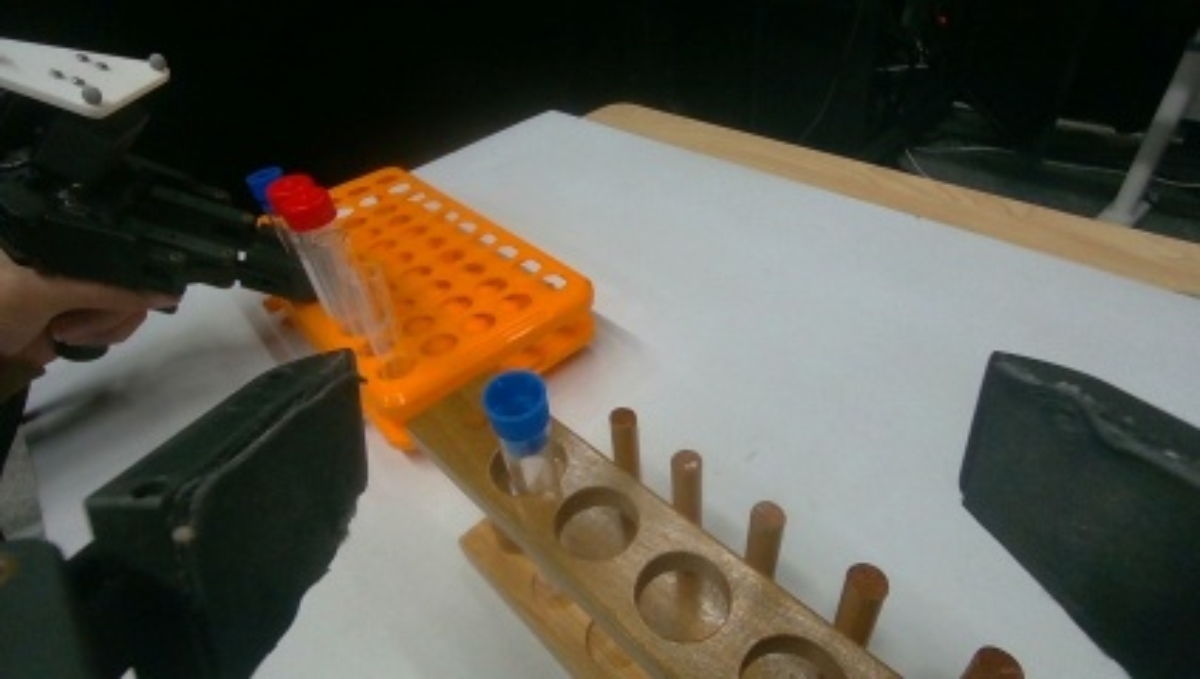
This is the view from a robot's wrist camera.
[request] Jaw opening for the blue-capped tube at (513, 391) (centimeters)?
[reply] 1.3 cm
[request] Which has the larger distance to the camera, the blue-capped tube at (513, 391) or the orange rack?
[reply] The orange rack
